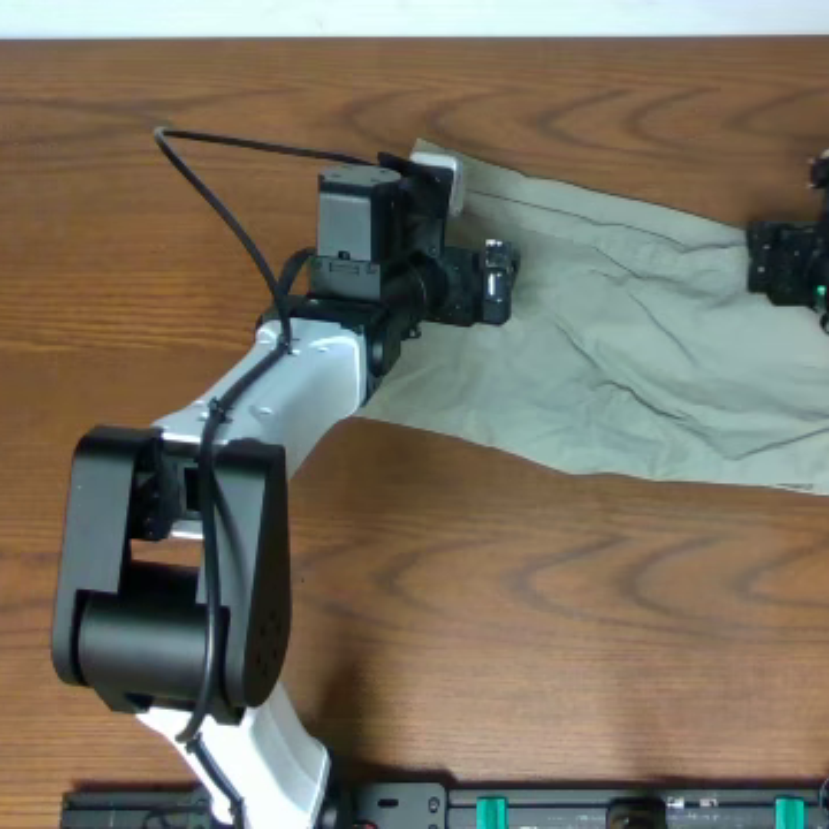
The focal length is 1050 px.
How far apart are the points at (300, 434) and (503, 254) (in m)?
0.30
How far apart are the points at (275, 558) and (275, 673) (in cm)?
6.3
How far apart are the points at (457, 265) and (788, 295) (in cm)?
27.7
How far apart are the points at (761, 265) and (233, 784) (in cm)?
56.1
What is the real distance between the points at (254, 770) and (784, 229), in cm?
56.3
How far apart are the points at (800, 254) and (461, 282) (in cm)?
27.6
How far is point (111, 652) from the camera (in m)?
0.47
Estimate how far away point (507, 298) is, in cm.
84.1
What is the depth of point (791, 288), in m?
0.87
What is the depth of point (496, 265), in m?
0.84
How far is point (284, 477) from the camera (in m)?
0.50
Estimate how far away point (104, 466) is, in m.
0.48
